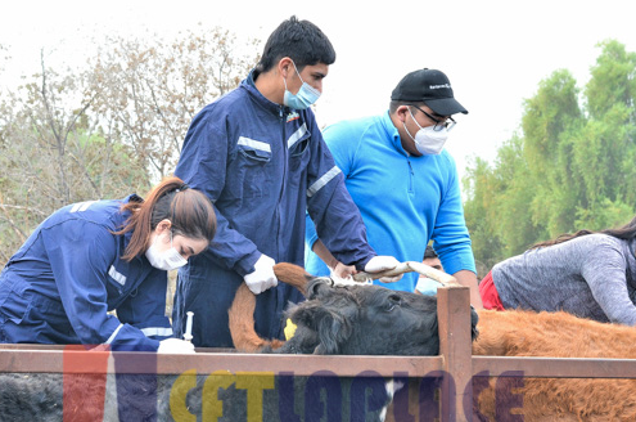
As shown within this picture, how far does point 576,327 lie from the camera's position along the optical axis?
6.89 meters

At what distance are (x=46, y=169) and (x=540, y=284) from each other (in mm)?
17819

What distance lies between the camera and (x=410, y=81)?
345 inches

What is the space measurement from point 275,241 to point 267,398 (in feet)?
5.71

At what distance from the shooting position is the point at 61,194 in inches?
1011

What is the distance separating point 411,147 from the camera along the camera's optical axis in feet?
29.3

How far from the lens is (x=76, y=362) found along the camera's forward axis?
15.5ft

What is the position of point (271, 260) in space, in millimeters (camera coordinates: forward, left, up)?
(6799, 204, -218)

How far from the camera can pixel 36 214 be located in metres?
25.8

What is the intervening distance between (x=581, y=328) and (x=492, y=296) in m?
2.53

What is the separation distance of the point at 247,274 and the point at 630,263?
8.59 feet

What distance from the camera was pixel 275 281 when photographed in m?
6.84

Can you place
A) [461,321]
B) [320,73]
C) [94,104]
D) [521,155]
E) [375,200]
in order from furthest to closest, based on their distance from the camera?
[521,155] > [94,104] > [375,200] > [320,73] > [461,321]

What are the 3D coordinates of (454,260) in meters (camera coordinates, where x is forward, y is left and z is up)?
(9.46, -0.83, -0.30)

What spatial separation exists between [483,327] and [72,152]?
790 inches

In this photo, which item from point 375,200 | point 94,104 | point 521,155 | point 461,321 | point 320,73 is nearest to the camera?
point 461,321

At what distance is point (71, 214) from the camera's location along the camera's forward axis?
22.1ft

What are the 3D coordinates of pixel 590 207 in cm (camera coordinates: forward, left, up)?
(5620, -988, 12)

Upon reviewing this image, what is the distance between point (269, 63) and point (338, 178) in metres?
0.75

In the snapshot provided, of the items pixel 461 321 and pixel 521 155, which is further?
pixel 521 155

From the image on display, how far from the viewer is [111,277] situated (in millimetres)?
6592

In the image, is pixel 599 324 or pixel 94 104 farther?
pixel 94 104

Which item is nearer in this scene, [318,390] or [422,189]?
[318,390]
